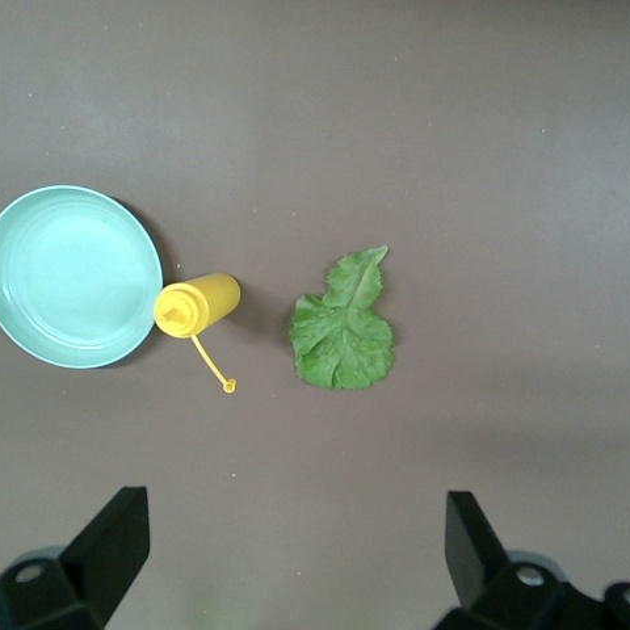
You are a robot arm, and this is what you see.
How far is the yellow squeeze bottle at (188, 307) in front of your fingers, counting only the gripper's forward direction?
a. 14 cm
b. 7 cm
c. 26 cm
c. 26 cm
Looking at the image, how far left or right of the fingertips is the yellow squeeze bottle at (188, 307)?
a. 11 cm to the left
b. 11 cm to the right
a. 11 cm to the left
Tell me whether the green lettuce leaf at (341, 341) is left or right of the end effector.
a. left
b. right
b. right
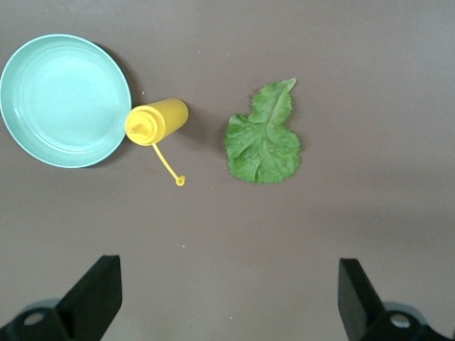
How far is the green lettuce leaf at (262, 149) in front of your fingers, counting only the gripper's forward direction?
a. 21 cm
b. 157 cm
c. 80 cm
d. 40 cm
d. 40 cm
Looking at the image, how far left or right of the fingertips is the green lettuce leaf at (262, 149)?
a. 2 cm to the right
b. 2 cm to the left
a. 2 cm to the right
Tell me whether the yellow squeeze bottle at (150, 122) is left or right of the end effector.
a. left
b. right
a. left
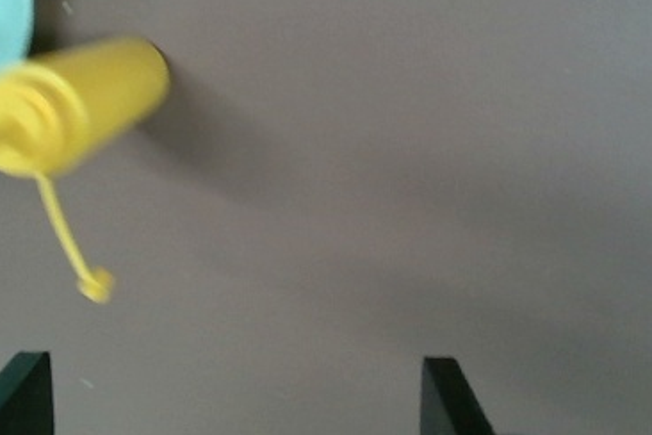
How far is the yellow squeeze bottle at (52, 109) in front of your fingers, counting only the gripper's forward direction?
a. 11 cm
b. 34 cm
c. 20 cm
a. 11 cm
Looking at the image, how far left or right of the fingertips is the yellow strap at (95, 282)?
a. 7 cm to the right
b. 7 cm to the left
b. 7 cm to the left
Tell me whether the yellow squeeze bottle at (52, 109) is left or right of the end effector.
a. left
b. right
a. left
